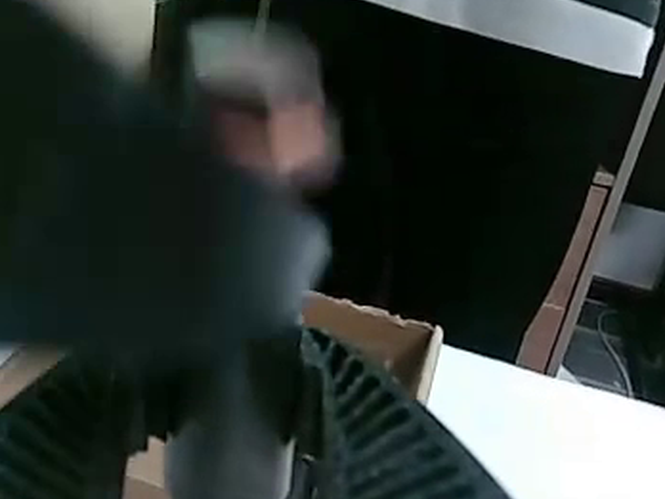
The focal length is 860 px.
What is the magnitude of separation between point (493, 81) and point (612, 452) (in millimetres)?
425

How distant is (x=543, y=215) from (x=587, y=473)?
1.616 feet

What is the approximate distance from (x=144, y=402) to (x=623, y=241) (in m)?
1.92

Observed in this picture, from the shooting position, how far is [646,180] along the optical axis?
1753 mm

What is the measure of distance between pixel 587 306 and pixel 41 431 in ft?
6.59

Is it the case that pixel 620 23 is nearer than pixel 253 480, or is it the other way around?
pixel 253 480

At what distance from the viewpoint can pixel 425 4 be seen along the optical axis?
0.72 metres

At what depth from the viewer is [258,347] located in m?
0.12

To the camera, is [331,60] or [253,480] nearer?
[253,480]

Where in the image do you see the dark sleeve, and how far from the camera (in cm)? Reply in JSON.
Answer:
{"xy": [235, 429], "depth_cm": 12.9}

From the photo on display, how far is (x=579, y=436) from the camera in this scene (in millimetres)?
436

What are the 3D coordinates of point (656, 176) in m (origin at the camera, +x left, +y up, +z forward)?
(-0.629, 0.143, 1.743)

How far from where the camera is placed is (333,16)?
0.78m

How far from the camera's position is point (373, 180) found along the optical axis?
2.912 ft

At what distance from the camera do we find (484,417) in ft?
1.43

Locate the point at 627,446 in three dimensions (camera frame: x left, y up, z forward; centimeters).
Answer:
(-14.2, -9.5, 43.7)

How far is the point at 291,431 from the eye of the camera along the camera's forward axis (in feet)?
0.45

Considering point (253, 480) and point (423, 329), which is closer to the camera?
point (253, 480)
